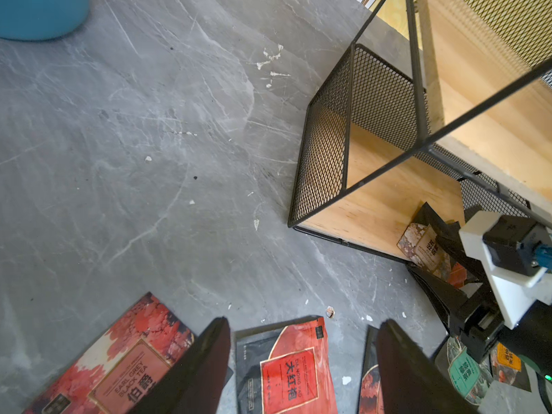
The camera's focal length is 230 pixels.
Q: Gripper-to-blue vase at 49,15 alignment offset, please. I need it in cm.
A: 19 centimetres left, 12 centimetres up
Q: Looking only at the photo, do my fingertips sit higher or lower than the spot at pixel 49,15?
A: lower
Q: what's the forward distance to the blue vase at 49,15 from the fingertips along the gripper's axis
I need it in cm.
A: 15 centimetres
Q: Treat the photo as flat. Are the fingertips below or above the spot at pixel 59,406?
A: above
